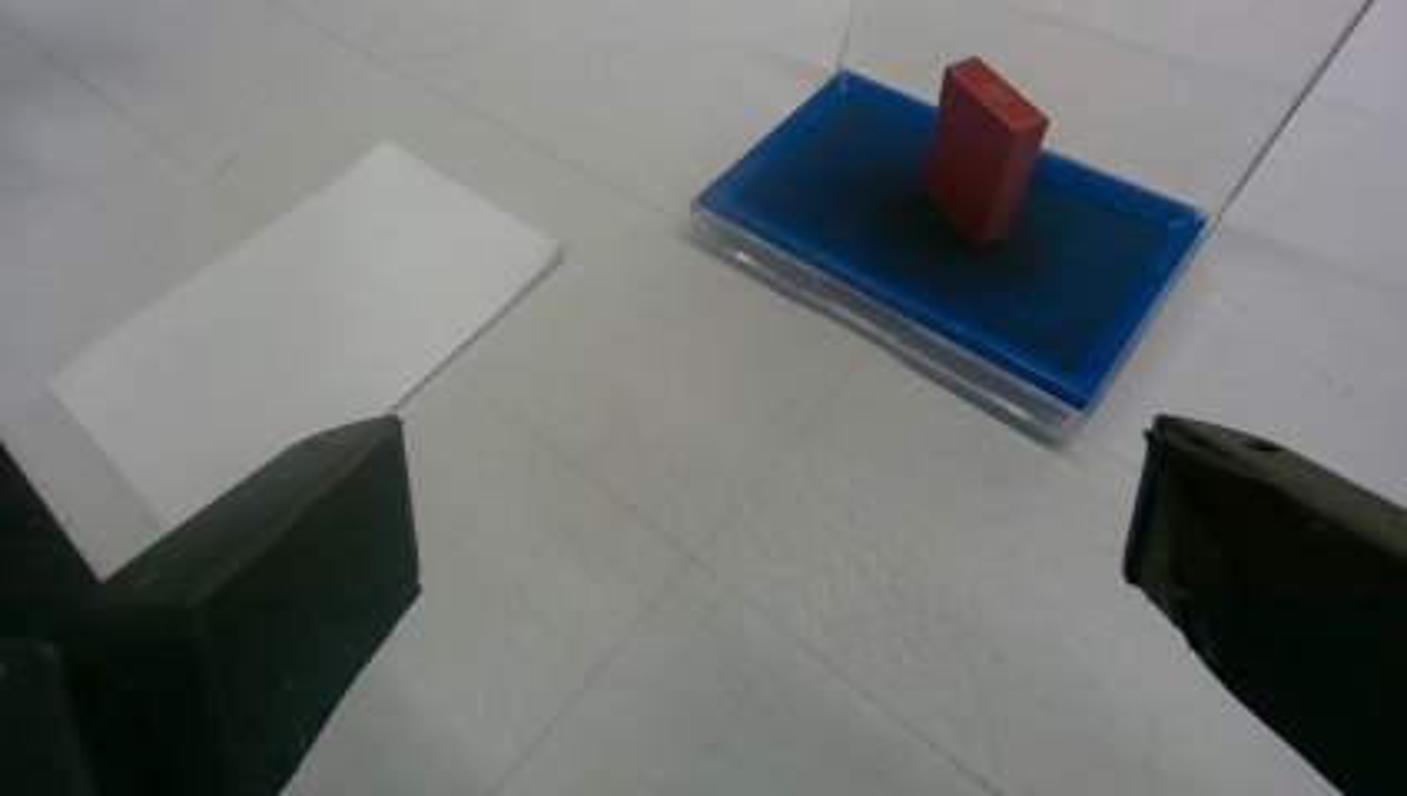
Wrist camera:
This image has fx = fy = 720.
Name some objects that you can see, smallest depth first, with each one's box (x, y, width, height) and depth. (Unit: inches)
red rectangular block: [923, 56, 126, 189]; 7.6 in
blue ink pad: [694, 73, 514, 368]; 9.1 in
white paper stack: [50, 146, 507, 385]; 9.7 in

